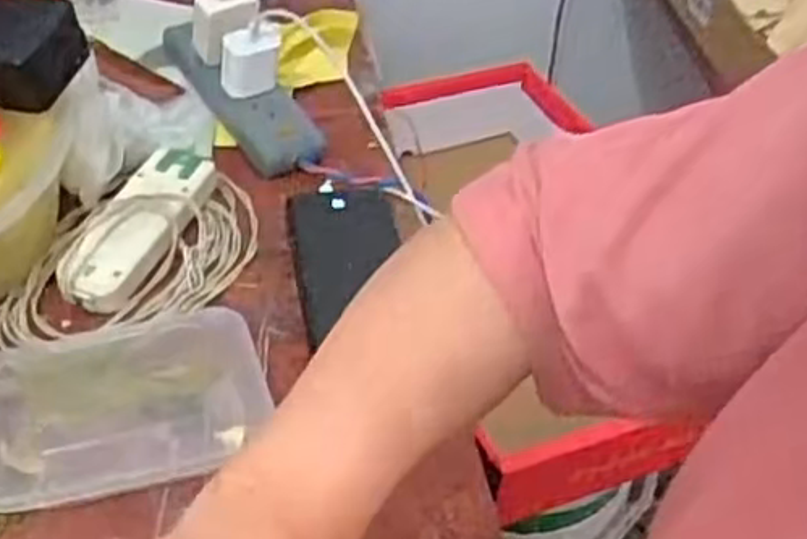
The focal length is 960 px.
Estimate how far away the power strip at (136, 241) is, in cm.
66.7
